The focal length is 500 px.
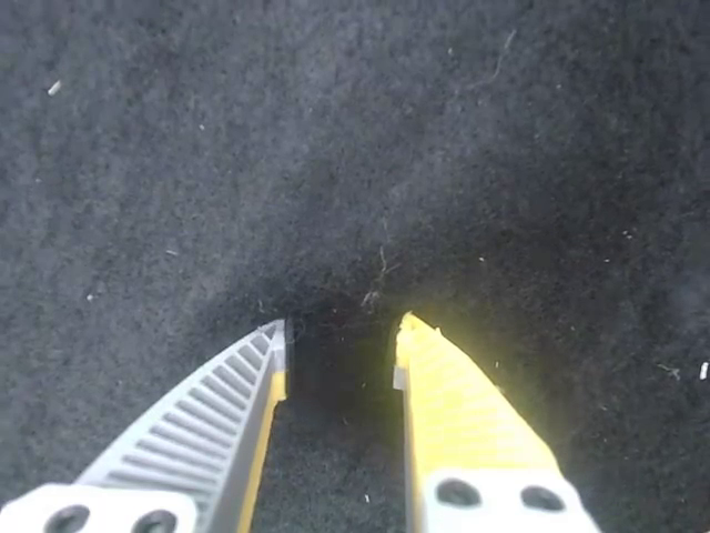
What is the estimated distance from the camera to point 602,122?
0.295ft

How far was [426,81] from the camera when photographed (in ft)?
0.28

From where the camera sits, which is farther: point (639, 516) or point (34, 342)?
point (639, 516)

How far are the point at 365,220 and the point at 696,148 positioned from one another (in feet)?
0.20

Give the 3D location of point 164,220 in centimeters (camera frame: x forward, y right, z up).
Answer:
(9.1, -3.5, 0.8)

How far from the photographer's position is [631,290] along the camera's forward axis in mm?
101

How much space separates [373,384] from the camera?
105mm

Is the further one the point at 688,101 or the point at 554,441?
the point at 554,441

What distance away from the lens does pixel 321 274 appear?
96mm

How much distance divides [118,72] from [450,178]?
60mm

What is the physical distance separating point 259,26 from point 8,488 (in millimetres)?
108

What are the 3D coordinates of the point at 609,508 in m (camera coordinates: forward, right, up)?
(0.119, 0.060, -0.057)

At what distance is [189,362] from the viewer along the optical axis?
100 millimetres

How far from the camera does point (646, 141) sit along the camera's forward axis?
92 mm

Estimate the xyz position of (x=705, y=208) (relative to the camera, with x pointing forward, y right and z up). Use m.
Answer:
(0.096, 0.067, 0.011)

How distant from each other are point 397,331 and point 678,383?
6.3 cm

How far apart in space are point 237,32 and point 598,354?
93 millimetres

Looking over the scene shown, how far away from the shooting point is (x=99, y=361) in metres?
0.10

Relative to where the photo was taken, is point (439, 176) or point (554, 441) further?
point (554, 441)

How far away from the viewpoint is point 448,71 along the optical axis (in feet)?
0.28

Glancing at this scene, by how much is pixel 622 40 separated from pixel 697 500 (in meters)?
0.11
